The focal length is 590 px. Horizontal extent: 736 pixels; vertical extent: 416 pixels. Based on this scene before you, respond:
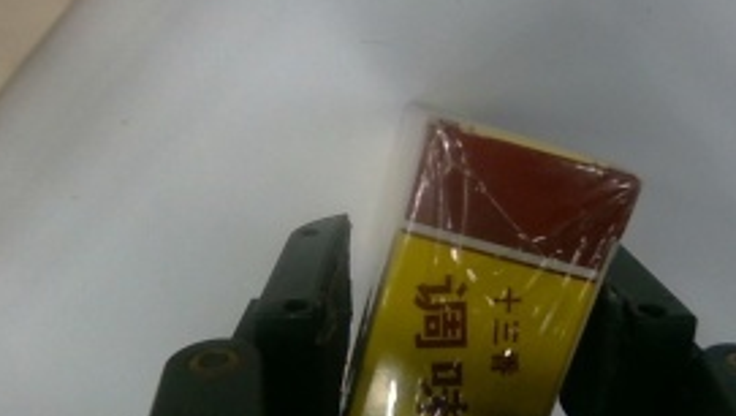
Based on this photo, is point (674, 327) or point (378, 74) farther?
point (378, 74)

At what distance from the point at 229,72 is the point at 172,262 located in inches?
2.50

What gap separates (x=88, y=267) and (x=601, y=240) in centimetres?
17.3

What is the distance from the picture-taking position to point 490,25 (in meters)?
0.17

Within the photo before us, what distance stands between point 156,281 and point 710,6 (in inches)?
7.36

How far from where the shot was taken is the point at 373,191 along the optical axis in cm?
18.3

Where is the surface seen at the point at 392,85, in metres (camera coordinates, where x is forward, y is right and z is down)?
(0.177, 0.007, -0.036)

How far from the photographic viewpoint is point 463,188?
7.2 centimetres

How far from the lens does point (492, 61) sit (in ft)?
0.57

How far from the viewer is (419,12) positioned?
172 millimetres

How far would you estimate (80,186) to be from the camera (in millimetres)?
189

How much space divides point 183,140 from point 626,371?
148mm

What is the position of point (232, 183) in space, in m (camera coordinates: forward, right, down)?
(0.186, -0.042, -0.007)

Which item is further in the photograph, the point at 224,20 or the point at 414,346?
the point at 224,20

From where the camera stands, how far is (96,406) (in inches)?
8.07

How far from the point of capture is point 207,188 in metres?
0.19

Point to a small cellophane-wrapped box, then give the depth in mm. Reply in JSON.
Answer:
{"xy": [484, 362], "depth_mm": 74}

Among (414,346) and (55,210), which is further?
(55,210)
